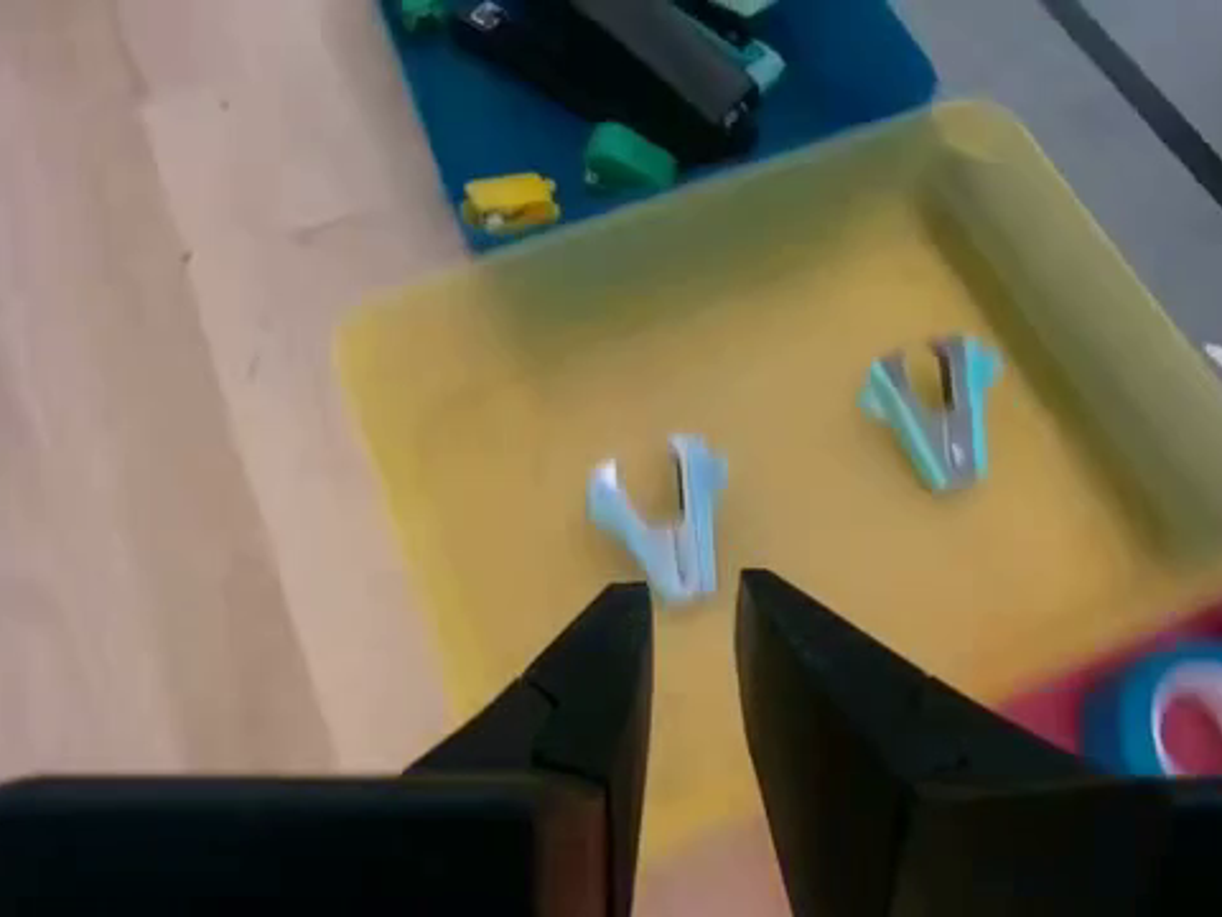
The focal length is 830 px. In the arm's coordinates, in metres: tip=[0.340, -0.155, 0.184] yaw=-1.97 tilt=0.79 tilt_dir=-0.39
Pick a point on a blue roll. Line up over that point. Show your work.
Blue roll: pixel (1200, 722)
Spot straight below the gripper: (641, 749)
Gap right in the image ≈ 0.188 m
Gap up in the image ≈ 0.008 m
Image right, in the arm's axes = (cos(yaw), sin(yaw)) = (cos(-1.97), sin(-1.97)) = (-0.389, -0.921)
Image up, in the arm's axes = (-sin(yaw), cos(yaw)) = (0.921, -0.389)
Move = gap right * image right + gap up * image up = 0.188 * (-0.389, -0.921) + 0.008 * (0.921, -0.389) = (-0.066, -0.176) m
Target = tip + move = (0.340, -0.155) + (-0.066, -0.176) = (0.274, -0.331) m
Distance to move = sqrt((-0.066)^2 + (-0.176)^2) = 0.188 m
Already lined up (within 0.02 m)? 0.188 >= 0.02, so no
